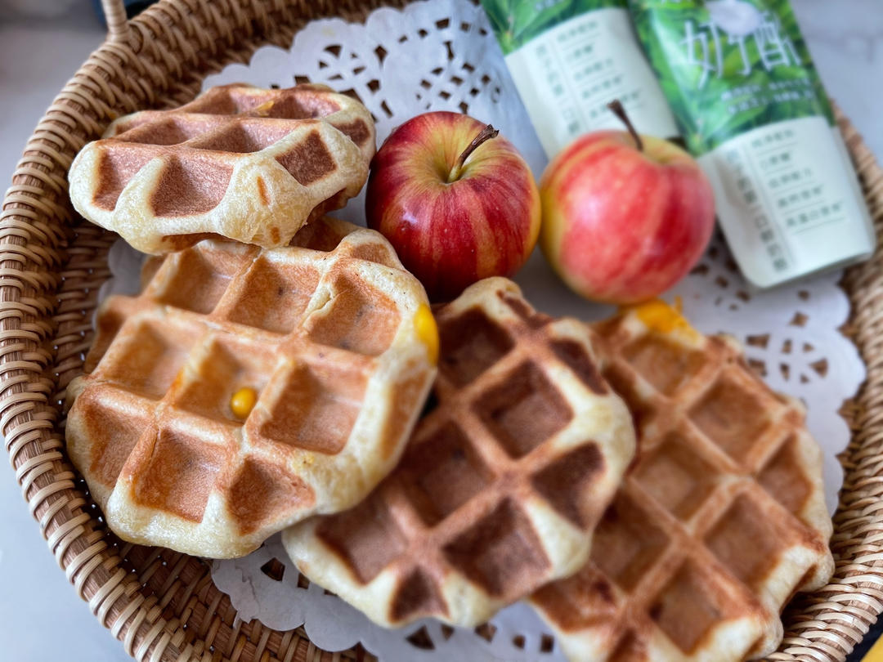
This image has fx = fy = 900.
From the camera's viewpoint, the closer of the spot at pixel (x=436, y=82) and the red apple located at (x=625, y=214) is the red apple located at (x=625, y=214).
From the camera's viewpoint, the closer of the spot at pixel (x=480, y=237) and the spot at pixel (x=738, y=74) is the spot at pixel (x=480, y=237).
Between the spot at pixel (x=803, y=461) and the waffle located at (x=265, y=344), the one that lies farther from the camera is the spot at pixel (x=803, y=461).
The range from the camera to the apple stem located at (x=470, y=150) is 29 cm.
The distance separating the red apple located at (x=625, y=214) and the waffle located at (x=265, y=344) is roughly 13 cm.
